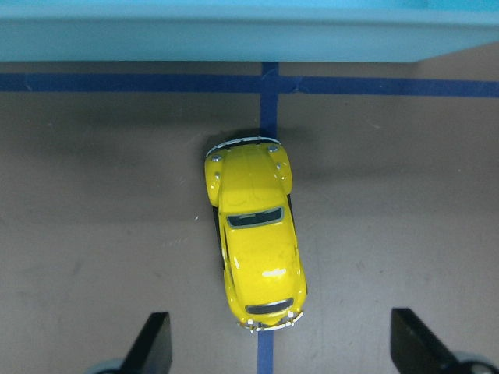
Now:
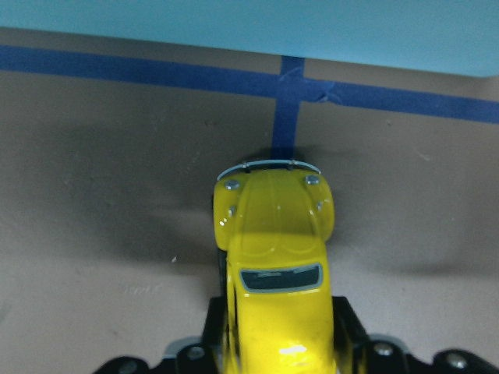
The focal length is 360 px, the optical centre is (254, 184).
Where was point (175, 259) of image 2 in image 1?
[197, 218]
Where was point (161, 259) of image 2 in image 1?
[187, 219]
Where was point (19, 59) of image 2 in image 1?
[74, 82]
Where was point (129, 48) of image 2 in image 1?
[151, 67]
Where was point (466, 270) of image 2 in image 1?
[416, 209]
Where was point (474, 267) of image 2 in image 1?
[422, 206]
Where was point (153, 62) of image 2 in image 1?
[169, 75]
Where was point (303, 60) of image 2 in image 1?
[277, 63]
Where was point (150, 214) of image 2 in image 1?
[176, 186]
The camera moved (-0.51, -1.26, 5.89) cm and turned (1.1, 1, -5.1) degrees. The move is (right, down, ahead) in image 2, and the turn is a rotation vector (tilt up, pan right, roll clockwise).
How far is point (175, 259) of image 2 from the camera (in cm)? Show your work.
Same point in image 1: (197, 218)
Lens distortion: small
Without the rotation = (197, 218) rotated by (-1.1, -1, 5.1) degrees = (187, 220)
Disparity in y = 220 - 259 = -39 px
Pixels from centre = 220 - 184 = 36 px
Depth = (focal length × move down - pixels from centre × move ahead) / disparity = (360 × (-1.26) - 36 × 5.89) / (-39) = (-453.6 - 212.04) / (-39) = -665.64 / (-39) = 17.1 cm
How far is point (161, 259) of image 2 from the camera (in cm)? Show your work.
Same point in image 1: (187, 219)
Lens distortion: small
Without the rotation = (187, 219) rotated by (-1.1, -1, 5.1) degrees = (177, 220)
Disparity in y = 220 - 259 = -39 px
Pixels from centre = 220 - 184 = 36 px
Depth = (focal length × move down - pixels from centre × move ahead) / disparity = (360 × (-1.26) - 36 × 5.89) / (-39) = (-453.6 - 212.04) / (-39) = -665.64 / (-39) = 17.1 cm
